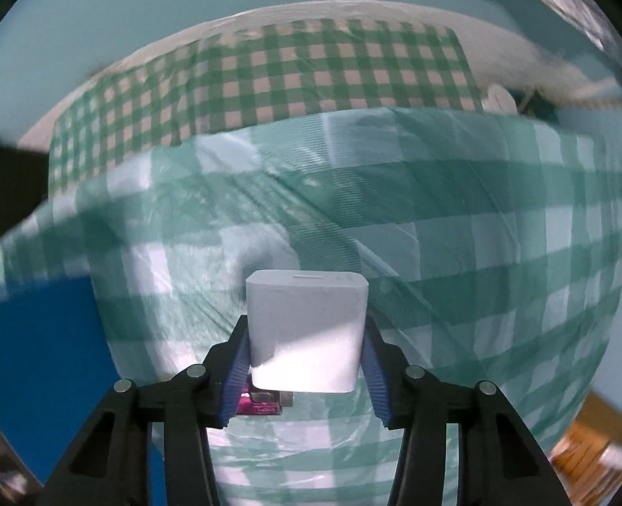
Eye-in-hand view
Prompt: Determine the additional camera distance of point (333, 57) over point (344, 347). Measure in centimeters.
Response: 30.6 cm

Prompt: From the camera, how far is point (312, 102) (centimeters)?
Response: 42.3 cm

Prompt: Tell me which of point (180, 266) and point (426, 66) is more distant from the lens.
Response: point (426, 66)

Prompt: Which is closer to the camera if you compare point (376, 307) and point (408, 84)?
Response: point (376, 307)

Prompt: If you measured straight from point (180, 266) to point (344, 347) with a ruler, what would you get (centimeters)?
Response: 8.9 cm

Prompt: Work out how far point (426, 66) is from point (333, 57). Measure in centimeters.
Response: 19.7 cm

